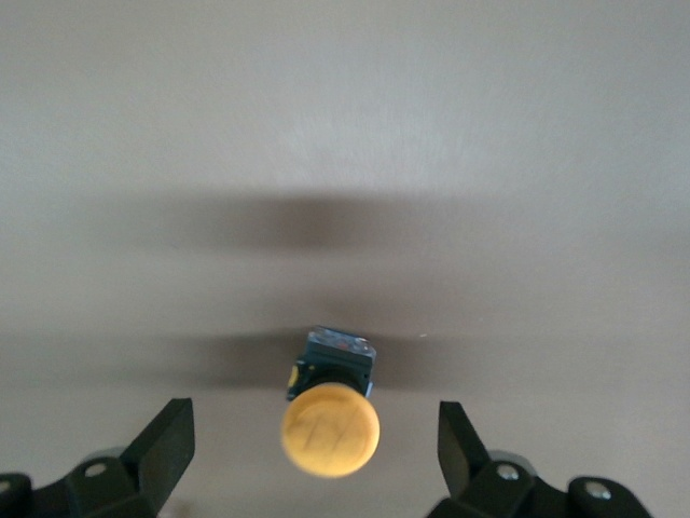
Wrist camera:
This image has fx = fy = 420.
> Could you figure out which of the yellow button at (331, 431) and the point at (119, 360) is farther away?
The point at (119, 360)
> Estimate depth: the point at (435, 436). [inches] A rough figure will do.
About 10 in
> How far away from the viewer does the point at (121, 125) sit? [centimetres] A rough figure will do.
About 22 cm
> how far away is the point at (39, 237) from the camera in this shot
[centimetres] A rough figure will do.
About 23 cm
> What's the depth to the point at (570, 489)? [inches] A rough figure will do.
About 4 in
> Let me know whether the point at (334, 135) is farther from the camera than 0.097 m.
Yes
